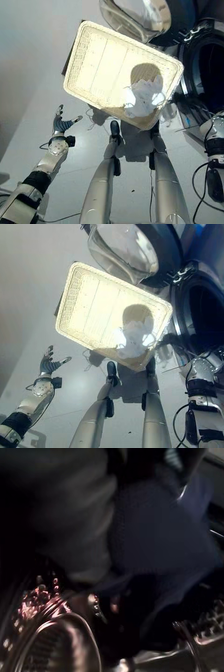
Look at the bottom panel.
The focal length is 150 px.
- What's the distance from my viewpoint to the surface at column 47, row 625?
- Roughly 0.122 m from the viewpoint.
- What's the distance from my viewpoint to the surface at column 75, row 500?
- Roughly 0.065 m from the viewpoint.
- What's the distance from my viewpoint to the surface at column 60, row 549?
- Roughly 0.082 m from the viewpoint.
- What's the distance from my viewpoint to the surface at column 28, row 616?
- Roughly 0.110 m from the viewpoint.
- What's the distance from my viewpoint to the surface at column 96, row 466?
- Roughly 0.063 m from the viewpoint.
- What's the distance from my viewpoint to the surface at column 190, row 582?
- Roughly 0.097 m from the viewpoint.
